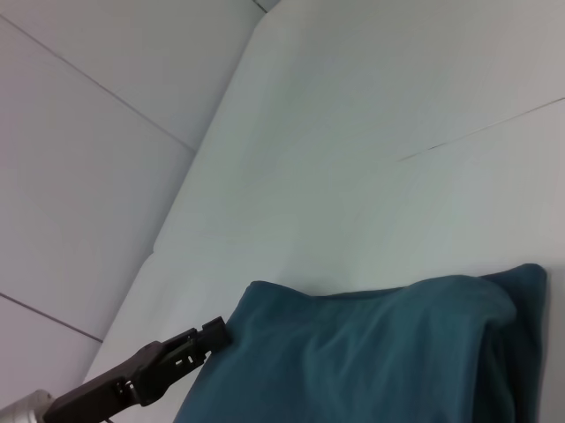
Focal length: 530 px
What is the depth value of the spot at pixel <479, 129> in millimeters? 420mm
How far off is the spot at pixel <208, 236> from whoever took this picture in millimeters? 751mm
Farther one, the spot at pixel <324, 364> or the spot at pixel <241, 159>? the spot at pixel <241, 159>
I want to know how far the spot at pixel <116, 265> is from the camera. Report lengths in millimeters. 947mm
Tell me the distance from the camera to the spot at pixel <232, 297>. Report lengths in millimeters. 592mm
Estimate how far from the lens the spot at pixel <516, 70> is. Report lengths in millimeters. 424mm
